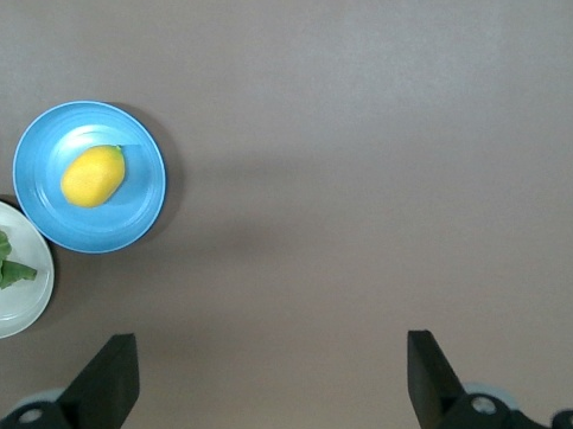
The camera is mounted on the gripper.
How wide is the lemon, for grasping purposes? Roughly is fine. Roughly 0.06 m
I'd like the real length of the lemon, please. Roughly is fine. Roughly 0.08 m
